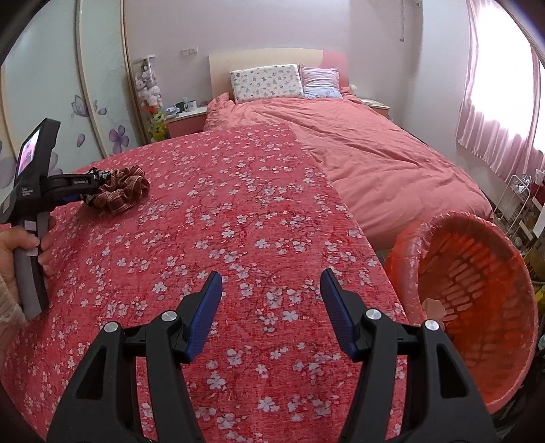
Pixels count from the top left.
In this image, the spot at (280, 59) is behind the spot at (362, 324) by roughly 61.2 inches.
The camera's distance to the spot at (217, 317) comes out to 5.3 inches.
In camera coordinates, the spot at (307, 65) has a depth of 66.7 inches.
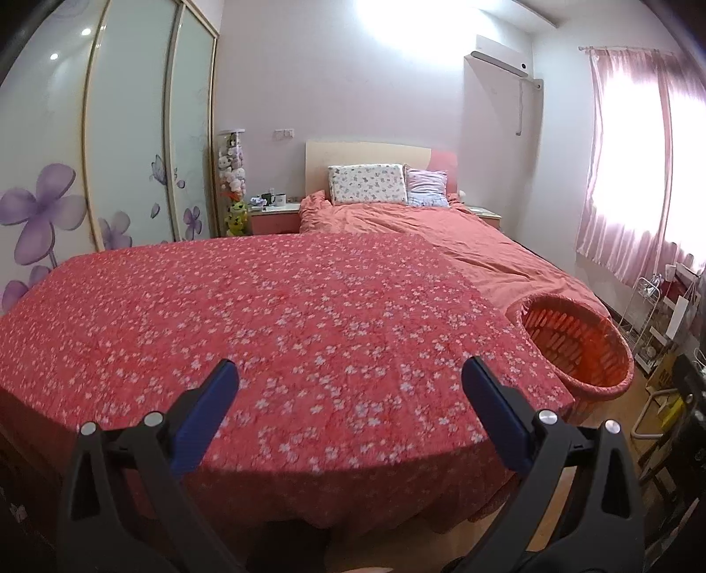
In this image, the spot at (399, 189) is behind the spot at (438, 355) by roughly 75.4 inches.
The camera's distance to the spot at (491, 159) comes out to 96.5 inches.
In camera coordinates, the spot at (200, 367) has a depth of 10.1 inches.
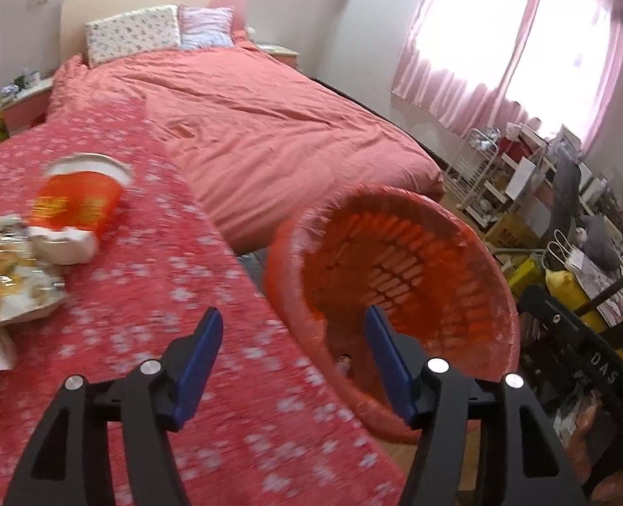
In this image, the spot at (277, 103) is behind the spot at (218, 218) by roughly 18.2 inches.
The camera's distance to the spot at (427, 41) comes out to 66.2 inches.
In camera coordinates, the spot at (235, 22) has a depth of 63.1 inches.
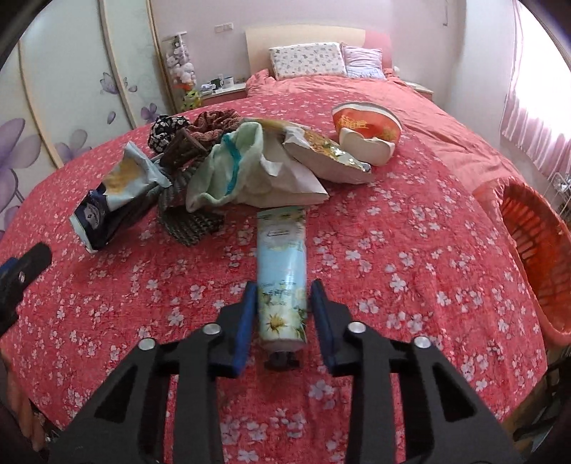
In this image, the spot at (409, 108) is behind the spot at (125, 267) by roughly 36.0 inches.
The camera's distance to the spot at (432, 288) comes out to 4.6 inches.
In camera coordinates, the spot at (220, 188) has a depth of 5.9 inches.
